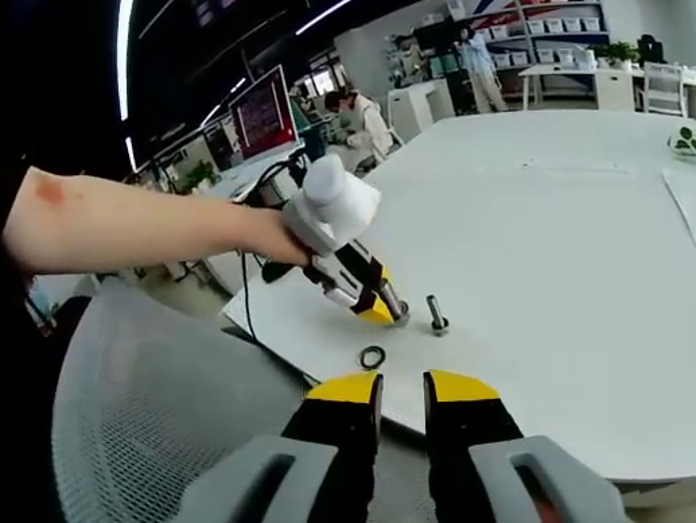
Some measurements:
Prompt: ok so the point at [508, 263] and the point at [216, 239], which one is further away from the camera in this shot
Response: The point at [508, 263]

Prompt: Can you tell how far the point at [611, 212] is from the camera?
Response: 31 centimetres

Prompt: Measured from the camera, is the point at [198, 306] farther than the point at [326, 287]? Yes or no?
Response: Yes

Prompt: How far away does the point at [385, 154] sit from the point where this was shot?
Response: 235 centimetres

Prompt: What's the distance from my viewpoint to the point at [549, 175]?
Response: 46 centimetres

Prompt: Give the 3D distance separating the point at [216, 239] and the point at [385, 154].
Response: 232 centimetres

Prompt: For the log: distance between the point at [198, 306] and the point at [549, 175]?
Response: 279 centimetres

